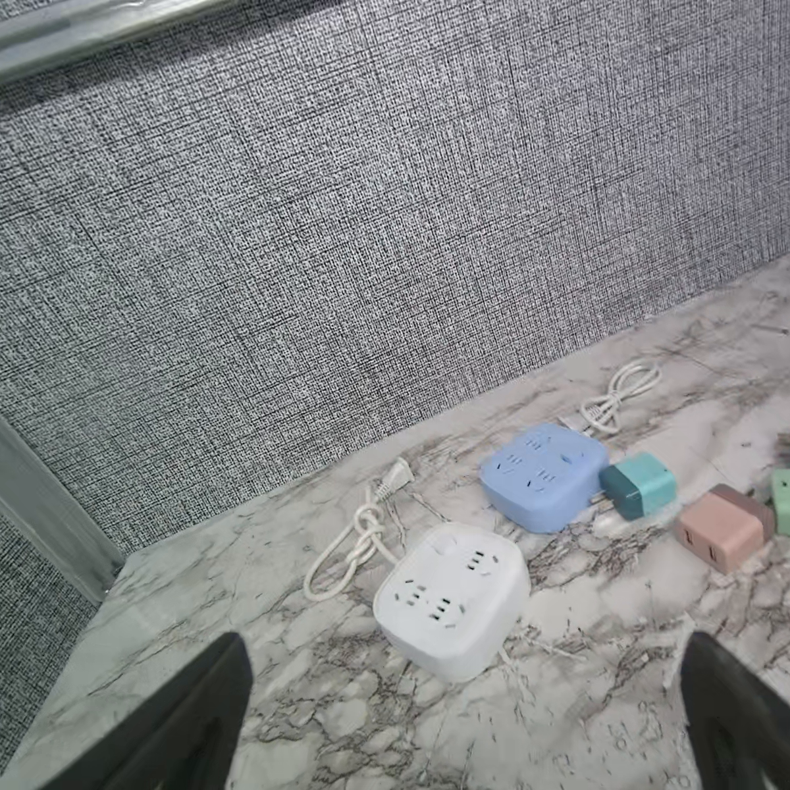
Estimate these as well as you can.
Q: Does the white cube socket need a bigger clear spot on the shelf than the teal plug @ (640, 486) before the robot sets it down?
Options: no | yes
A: yes
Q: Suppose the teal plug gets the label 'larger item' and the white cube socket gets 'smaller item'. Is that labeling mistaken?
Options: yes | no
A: yes
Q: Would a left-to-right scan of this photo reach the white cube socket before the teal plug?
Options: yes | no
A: yes
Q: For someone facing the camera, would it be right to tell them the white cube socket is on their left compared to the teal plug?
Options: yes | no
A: no
